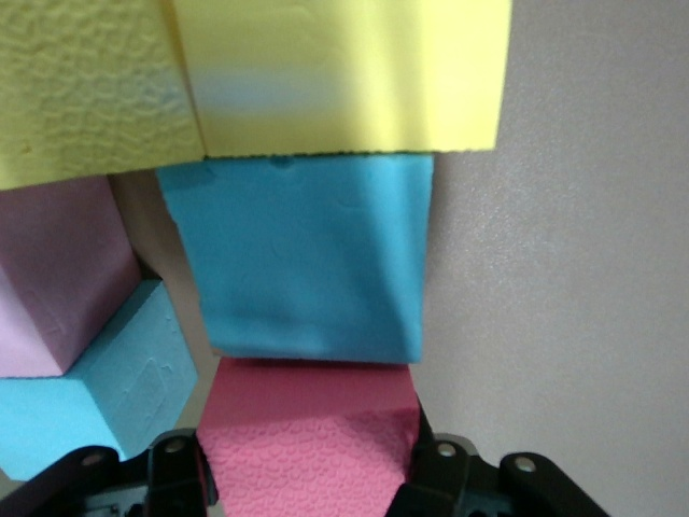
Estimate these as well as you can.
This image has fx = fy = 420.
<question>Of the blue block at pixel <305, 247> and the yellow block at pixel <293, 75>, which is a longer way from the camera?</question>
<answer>blue block</answer>
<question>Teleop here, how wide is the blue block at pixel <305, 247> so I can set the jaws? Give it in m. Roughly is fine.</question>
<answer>0.06</answer>
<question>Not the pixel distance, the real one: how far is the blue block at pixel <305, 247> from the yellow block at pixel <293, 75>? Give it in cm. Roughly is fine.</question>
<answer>4</answer>
